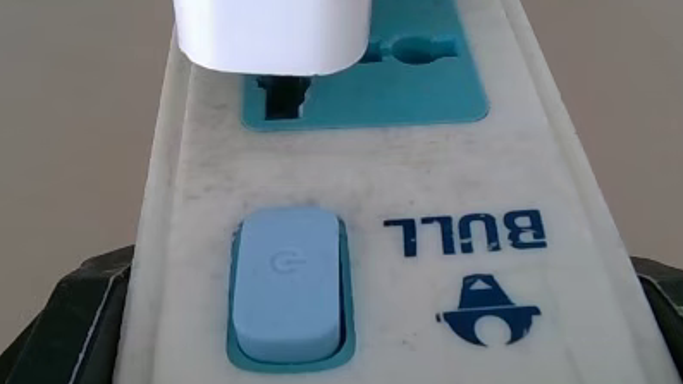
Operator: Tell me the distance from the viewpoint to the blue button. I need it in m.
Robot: approximately 0.068 m
